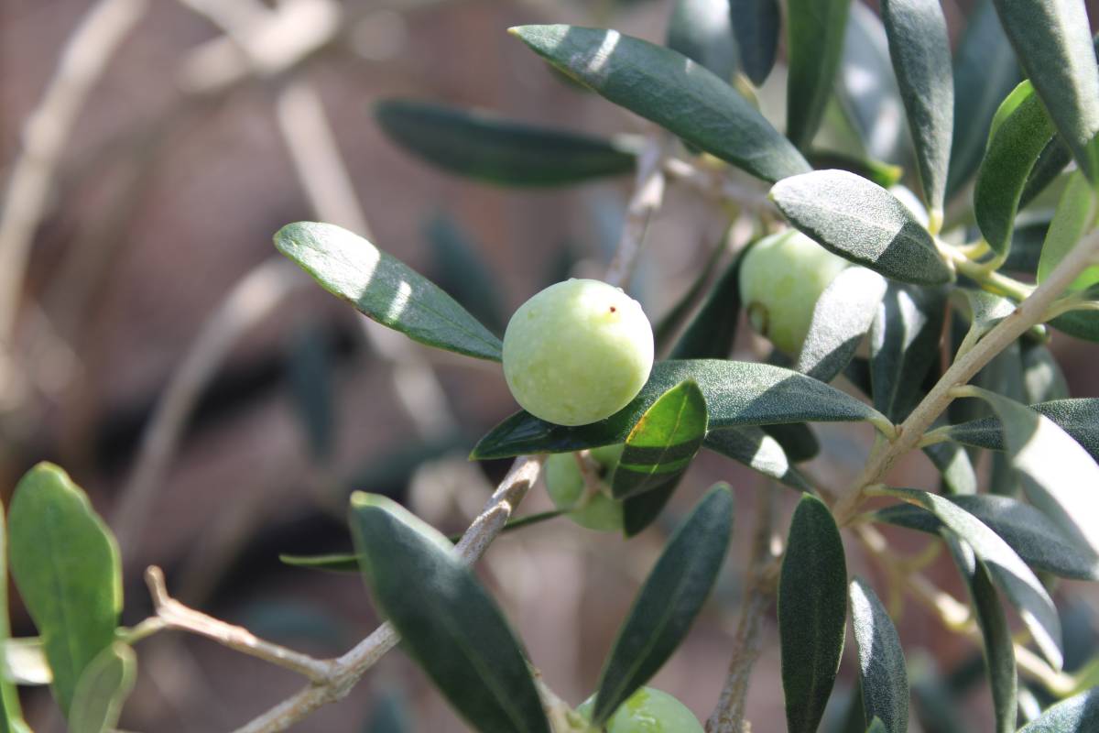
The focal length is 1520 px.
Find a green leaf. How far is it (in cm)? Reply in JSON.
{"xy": [721, 402], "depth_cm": 17.5}
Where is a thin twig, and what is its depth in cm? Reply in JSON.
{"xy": [229, 631], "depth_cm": 17.9}
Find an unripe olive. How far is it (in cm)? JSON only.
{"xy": [577, 352], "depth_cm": 16.8}
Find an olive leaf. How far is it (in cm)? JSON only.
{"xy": [669, 95], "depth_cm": 19.1}
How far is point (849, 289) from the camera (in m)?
0.187
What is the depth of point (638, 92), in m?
0.188
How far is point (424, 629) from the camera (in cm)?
15.7
